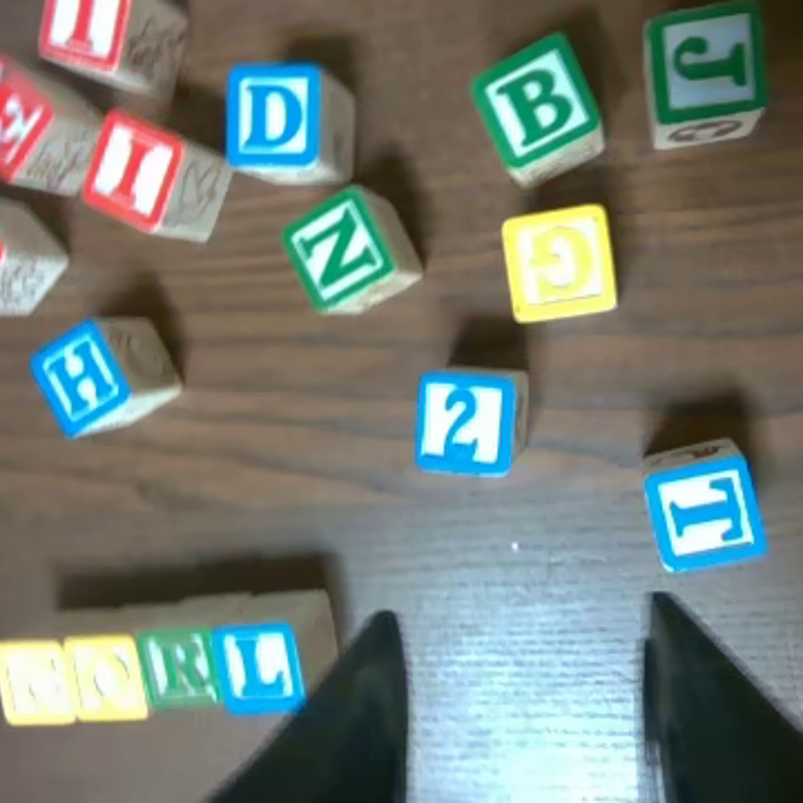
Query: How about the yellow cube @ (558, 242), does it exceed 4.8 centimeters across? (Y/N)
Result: N
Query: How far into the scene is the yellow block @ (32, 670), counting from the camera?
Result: About 256 millimeters from the camera.
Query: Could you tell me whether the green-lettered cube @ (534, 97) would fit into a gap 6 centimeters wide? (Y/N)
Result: Y
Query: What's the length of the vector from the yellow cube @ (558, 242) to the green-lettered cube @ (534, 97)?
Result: Just about 42 millimeters.
